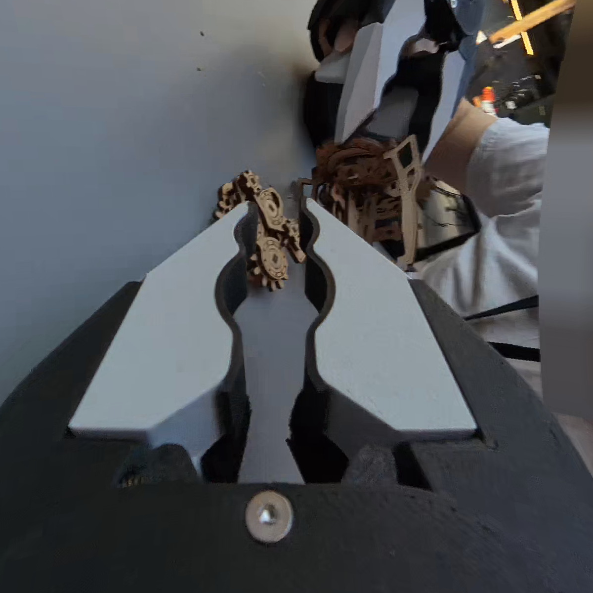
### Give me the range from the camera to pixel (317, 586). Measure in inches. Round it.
2 in

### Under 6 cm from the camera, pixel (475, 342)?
No

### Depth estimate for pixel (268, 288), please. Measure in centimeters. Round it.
20 cm

